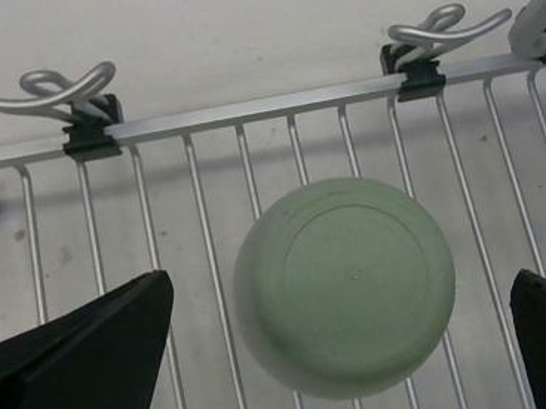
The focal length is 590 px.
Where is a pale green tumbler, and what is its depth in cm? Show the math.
Position in the image: (346, 274)
Opposite edges: (236, 288), (454, 288)
Size in pixels = 454 - 236 = 218 px
Real size ~ 5.7 cm
Depth = focal length * real size / size in pixels = 590 * 5.7 / 218 = 15.4 cm
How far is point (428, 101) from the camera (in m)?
0.327
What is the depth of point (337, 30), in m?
0.331
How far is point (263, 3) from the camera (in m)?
0.330
